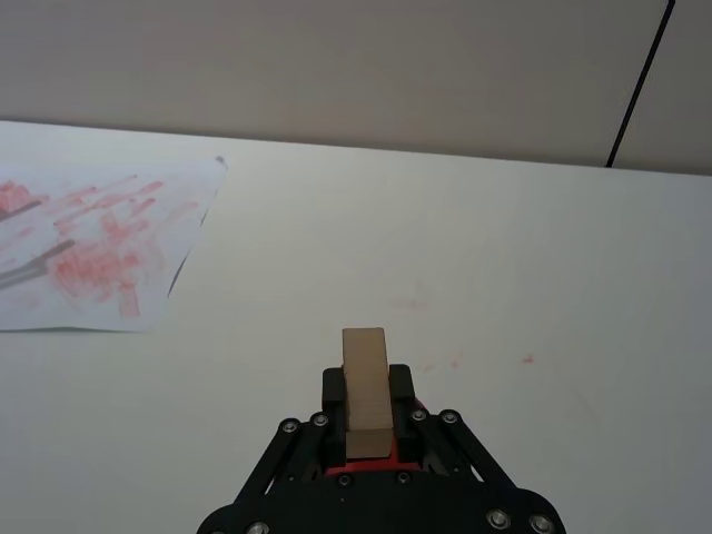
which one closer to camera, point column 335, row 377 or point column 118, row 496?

Point column 335, row 377

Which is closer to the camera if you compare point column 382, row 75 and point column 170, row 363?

Point column 170, row 363

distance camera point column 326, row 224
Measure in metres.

Roughly 0.359 m

